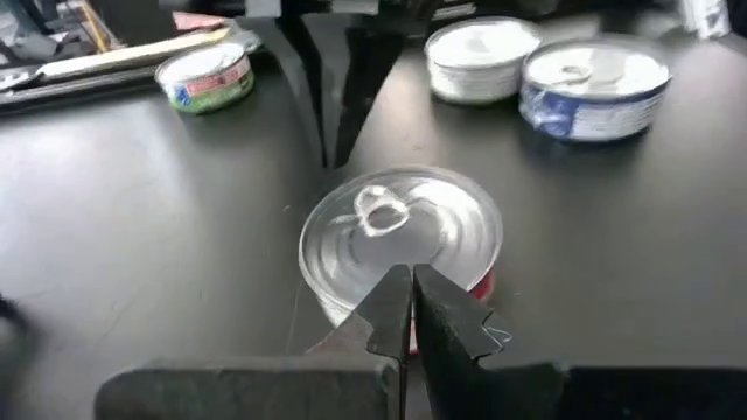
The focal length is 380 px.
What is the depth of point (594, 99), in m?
0.216
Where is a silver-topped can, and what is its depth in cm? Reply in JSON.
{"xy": [595, 79], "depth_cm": 23.0}
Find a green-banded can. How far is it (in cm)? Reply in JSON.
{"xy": [206, 77], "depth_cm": 33.3}
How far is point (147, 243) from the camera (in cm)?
23.1
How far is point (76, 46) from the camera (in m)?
3.255
